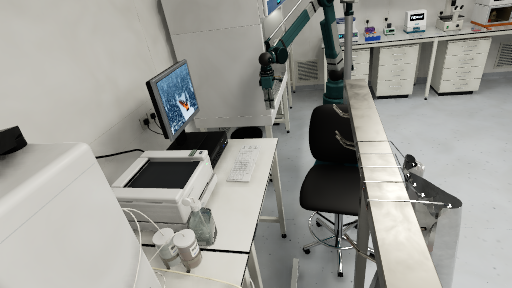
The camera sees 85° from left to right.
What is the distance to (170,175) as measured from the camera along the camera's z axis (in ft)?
4.533

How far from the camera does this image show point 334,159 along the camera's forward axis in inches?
74.79

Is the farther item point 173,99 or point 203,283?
point 173,99

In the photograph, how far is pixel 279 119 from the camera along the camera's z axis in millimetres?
3790

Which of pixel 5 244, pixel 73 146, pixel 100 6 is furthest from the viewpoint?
pixel 100 6

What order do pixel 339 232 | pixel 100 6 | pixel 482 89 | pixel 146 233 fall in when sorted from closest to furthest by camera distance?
pixel 146 233, pixel 100 6, pixel 339 232, pixel 482 89

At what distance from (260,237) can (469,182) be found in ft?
6.489

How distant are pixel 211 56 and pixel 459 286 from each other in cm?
233.7

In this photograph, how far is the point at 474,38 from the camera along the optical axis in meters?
3.693

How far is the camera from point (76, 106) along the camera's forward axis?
1408 millimetres

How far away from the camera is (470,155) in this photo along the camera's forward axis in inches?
113.74

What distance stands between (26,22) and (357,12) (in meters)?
4.333

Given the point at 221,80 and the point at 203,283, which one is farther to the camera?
the point at 221,80

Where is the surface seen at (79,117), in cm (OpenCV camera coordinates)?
(-90.0, -13.5, 142.4)

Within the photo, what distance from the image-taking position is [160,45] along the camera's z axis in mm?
2150

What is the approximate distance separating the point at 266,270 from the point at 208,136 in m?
1.085

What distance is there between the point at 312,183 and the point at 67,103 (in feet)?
4.723

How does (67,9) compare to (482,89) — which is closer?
(67,9)

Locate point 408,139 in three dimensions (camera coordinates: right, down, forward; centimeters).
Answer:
(180.0, -5.3, 330.0)

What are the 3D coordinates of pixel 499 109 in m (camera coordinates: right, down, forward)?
(3.135, -0.444, 3.599)

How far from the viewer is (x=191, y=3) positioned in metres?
2.025

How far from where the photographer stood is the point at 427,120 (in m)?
3.614

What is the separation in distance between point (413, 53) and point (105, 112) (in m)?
3.964
